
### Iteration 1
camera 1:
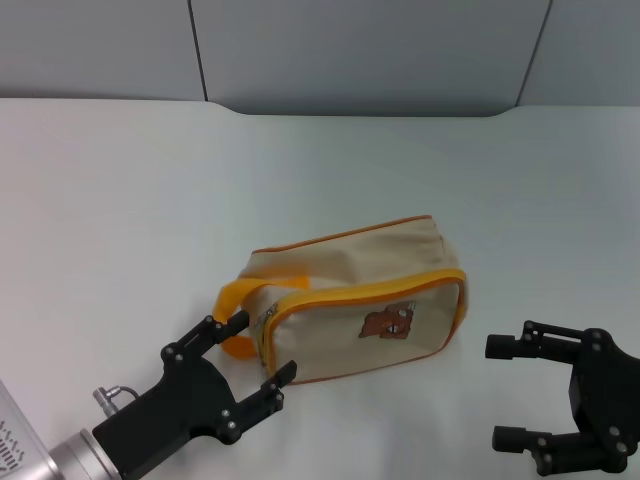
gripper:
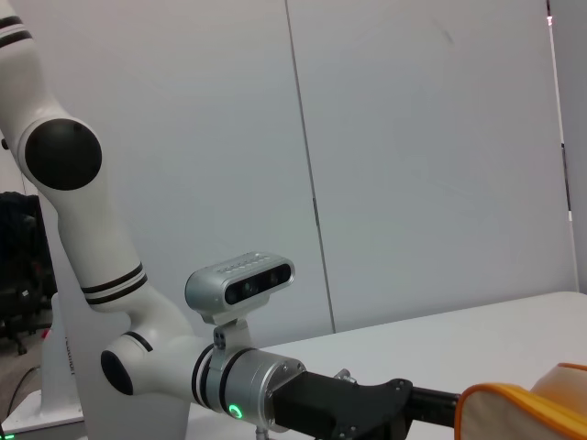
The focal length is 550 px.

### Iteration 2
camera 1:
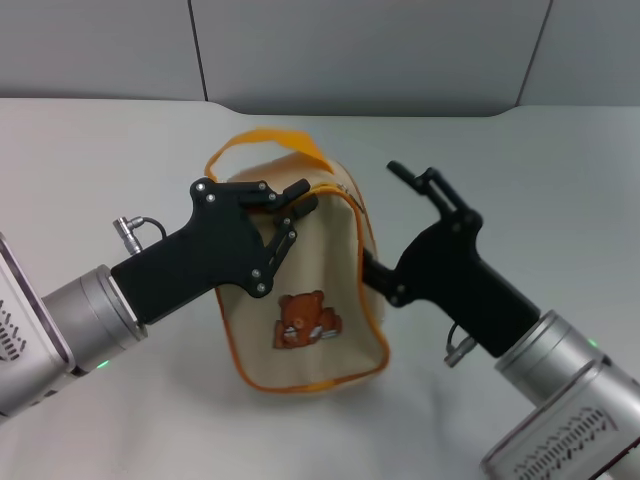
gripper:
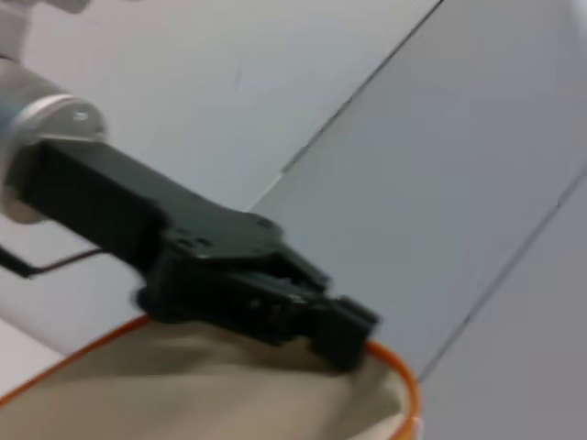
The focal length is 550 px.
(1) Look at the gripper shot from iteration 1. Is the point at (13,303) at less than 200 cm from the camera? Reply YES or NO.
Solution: NO.
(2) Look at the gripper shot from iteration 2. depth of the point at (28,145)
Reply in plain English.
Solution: About 22.5 cm.
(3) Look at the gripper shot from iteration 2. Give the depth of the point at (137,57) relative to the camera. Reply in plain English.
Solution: It's roughly 68.5 cm from the lens.
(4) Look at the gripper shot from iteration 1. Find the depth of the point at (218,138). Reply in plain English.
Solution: Approximately 83.9 cm.
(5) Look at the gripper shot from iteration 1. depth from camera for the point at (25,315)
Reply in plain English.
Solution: Around 361.1 cm.
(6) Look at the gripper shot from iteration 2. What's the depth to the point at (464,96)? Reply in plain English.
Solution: Approximately 76.4 cm.
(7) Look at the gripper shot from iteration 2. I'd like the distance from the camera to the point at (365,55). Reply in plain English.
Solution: Roughly 86.7 cm from the viewpoint.
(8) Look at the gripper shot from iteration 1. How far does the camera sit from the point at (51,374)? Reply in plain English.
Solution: Depth: 221.6 cm.
